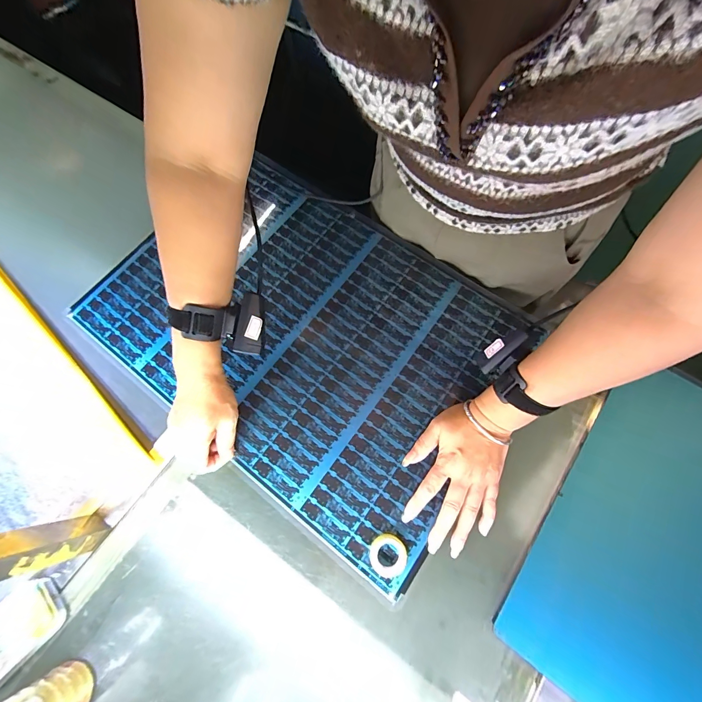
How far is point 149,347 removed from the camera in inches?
18.66

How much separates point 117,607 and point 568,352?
1.786ft

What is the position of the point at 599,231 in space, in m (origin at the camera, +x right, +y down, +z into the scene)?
(0.298, -0.143, 0.394)

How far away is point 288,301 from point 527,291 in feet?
1.19

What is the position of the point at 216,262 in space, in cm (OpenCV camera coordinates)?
(-13.7, -9.0, 33.4)

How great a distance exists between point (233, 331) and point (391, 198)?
28.7 centimetres

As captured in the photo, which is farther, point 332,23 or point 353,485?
point 353,485

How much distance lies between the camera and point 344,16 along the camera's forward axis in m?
0.19

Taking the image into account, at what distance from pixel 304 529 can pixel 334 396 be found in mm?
164

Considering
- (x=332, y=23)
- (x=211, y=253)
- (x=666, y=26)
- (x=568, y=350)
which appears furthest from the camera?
(x=211, y=253)

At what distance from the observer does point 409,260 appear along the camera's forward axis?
51.0 cm

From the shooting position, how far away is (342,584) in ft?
1.22

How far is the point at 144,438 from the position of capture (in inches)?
16.96

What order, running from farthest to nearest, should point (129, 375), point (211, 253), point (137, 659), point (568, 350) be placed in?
point (129, 375), point (137, 659), point (211, 253), point (568, 350)

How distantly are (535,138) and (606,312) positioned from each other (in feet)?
0.49

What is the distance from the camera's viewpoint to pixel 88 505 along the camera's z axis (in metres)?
0.40

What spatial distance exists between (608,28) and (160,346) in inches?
20.72

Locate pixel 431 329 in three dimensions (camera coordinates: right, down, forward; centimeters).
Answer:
(11.6, -3.0, 47.4)

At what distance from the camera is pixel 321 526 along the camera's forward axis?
391 mm

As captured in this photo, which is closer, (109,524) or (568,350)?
(568,350)

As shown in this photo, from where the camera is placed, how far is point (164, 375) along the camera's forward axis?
45.8 centimetres

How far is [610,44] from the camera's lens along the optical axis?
0.15 metres

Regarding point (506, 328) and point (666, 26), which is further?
point (506, 328)
